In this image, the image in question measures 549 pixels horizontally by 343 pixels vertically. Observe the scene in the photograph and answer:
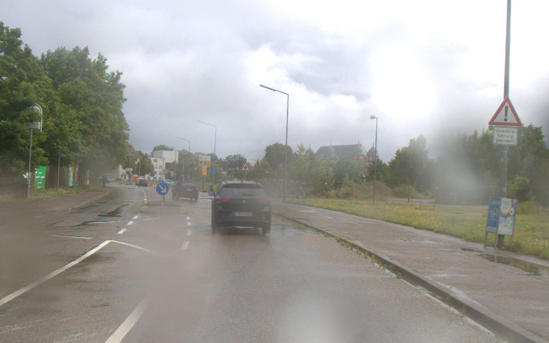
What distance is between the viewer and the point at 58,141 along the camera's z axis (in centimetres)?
3936

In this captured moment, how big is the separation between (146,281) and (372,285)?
3636mm

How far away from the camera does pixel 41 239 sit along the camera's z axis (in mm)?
14913

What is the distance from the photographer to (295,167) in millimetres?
69194

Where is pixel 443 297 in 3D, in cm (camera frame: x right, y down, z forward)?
(237, 169, 791)

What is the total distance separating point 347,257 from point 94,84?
48.2m

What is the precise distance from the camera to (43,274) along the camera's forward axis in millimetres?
9360

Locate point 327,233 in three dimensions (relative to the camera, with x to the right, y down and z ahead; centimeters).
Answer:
(163, 185, 1749)

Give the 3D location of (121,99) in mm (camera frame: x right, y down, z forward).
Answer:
(-16079, -7236, 59198)

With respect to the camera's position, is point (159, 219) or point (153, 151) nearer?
point (159, 219)

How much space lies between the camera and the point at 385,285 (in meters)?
9.02

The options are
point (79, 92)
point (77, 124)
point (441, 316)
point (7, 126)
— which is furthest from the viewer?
point (79, 92)

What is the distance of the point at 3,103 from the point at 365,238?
900 inches

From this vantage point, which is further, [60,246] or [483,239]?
[483,239]

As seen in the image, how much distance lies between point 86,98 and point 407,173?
30.4m

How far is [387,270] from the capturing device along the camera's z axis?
10580 mm

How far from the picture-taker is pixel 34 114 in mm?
31708

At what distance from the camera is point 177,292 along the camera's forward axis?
814 centimetres

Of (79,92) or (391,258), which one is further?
(79,92)

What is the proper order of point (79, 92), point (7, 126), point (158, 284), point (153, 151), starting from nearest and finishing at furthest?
point (158, 284), point (153, 151), point (7, 126), point (79, 92)

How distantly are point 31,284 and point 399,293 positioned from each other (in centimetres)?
563

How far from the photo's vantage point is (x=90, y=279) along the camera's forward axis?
9051 mm

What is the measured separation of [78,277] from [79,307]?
2.20 metres
